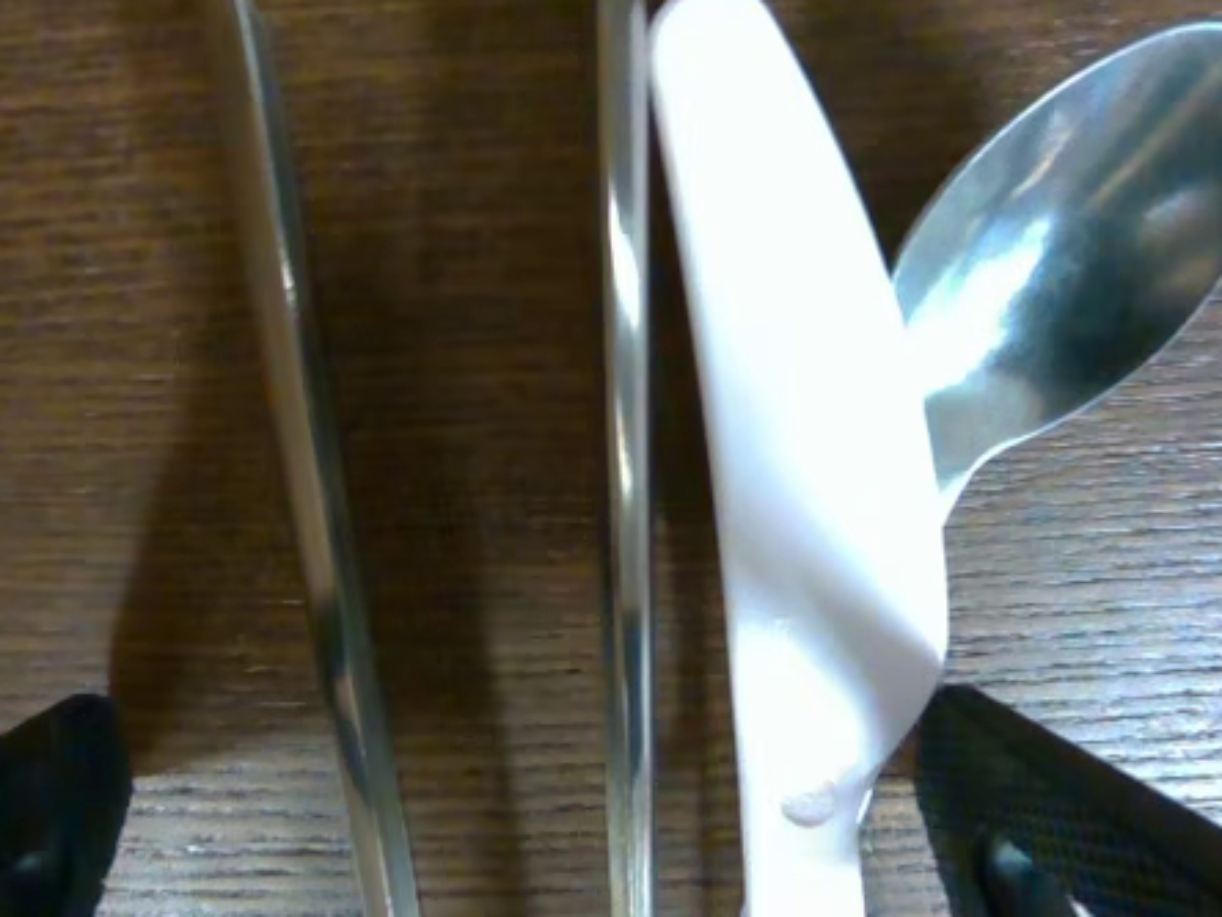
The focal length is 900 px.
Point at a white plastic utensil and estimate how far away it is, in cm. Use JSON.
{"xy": [829, 530], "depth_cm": 8.5}
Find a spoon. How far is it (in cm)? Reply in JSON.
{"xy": [1080, 232], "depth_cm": 7.9}
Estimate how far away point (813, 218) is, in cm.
8.1
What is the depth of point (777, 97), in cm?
8.0
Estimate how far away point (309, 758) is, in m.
0.101
